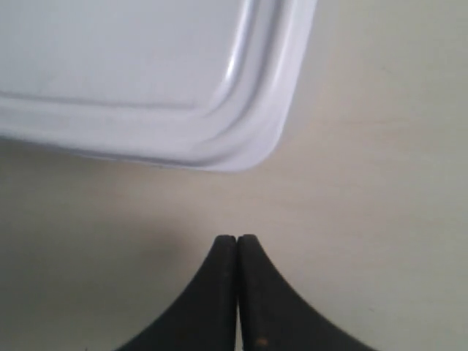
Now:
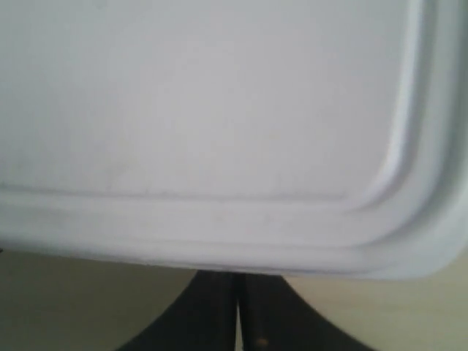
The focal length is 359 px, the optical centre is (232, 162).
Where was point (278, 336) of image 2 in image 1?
on the gripper
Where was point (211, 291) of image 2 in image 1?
on the gripper
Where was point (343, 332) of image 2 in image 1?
on the gripper
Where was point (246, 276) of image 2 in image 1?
on the gripper
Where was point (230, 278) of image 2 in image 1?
on the gripper
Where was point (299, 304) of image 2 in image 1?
on the gripper
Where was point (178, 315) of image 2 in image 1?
on the gripper
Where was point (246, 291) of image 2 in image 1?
on the gripper
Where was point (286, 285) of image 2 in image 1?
on the gripper
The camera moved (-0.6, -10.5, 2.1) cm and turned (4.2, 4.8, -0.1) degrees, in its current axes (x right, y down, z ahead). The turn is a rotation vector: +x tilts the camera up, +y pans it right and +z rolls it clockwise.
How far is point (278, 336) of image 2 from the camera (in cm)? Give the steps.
Match in image 1: it moves with the camera, so can't triangulate
Estimated depth ≈ 6.4 cm
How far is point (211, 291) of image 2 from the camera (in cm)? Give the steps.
Match in image 1: it moves with the camera, so can't triangulate
Estimated depth ≈ 8.2 cm
